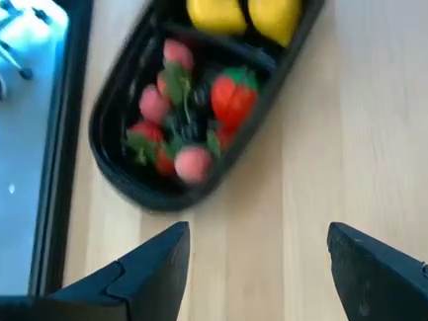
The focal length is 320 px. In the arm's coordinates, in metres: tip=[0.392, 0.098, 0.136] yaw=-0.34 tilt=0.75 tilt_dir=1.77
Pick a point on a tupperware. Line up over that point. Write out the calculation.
Tupperware: pixel (201, 99)
Where the gripper would land: (331, 254)
Error right in the image ≈ -0.095 m
Error up in the image ≈ 0.134 m
Image right, in the arm's axes = (cos(yaw), sin(yaw)) = (cos(-0.34), sin(-0.34)) = (0.943, -0.333)
Image up, in the arm's axes = (-sin(yaw), cos(yaw)) = (0.333, 0.943)
Move = error right × image right + error up × image up = -0.095 × (0.943, -0.333) + 0.134 × (0.333, 0.943) = (-0.045, 0.158) m
New position = tip + move = (0.392, 0.098) + (-0.045, 0.158) = (0.347, 0.256) m
Distance to move = √((-0.045)² + 0.158²) = 0.164 m
Lined up already (within 0.02 m)? 0.164 ≥ 0.02, so no
